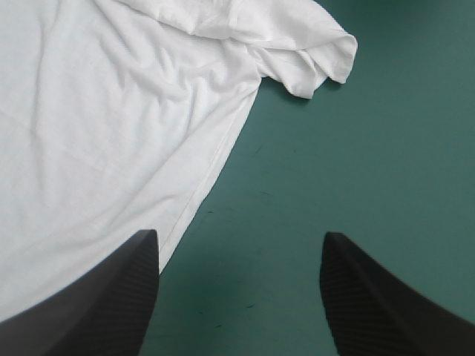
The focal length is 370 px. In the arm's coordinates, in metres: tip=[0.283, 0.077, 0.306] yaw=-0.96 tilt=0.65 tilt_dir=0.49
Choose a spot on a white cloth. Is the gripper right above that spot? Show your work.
White cloth: at (128, 96)
Going straight down, the gripper lands at: (212, 264)
Gap right in the picture ≈ -0.090 m
Gap up in the picture ≈ 0.159 m
Picture right, in the arm's axes = (cos(yaw), sin(yaw)) = (cos(-0.96), sin(-0.96)) = (0.574, -0.819)
Picture up, in the arm's axes = (-sin(yaw), cos(yaw)) = (0.819, 0.574)
Move = gap right × picture right + gap up × picture up = -0.090 × (0.574, -0.819) + 0.159 × (0.819, 0.574) = (0.079, 0.165) m
Goal = tip + move = (0.283, 0.077) + (0.079, 0.165) = (0.362, 0.242) m
Length of the move = √(0.079² + 0.165²) = 0.183 m
Lined up (within 0.02 m)? 0.183 ≥ 0.02, so no
